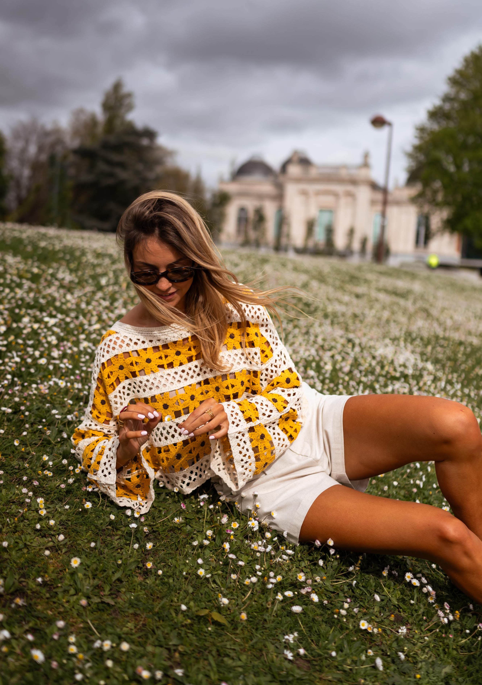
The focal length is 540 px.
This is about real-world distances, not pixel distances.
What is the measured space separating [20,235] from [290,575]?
31.0 feet

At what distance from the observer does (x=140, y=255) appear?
8.82 feet

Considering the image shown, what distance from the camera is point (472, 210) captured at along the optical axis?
98.5 ft

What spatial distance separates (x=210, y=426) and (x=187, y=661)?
978mm

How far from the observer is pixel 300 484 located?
2891 mm

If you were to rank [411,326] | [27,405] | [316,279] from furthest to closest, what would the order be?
[316,279] > [411,326] > [27,405]

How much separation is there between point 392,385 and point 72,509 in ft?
12.7

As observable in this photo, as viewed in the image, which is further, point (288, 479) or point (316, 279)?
point (316, 279)

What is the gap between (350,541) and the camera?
106 inches

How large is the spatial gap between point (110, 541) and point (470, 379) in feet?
18.2

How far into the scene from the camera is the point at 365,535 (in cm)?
262

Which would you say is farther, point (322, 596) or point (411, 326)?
point (411, 326)

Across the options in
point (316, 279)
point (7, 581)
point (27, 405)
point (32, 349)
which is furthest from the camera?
point (316, 279)

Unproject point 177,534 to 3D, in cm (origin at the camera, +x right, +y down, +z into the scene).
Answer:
(-36, 106, 301)

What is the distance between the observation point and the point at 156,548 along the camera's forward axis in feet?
9.50

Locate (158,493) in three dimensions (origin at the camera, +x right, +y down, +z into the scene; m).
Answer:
(-0.50, 0.92, 3.30)

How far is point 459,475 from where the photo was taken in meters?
2.64

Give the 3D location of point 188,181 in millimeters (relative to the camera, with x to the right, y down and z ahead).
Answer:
(-6120, -18794, 63406)

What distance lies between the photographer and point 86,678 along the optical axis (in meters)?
2.01

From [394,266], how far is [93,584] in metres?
26.4

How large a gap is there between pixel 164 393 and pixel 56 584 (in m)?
1.03

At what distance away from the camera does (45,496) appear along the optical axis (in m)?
3.11
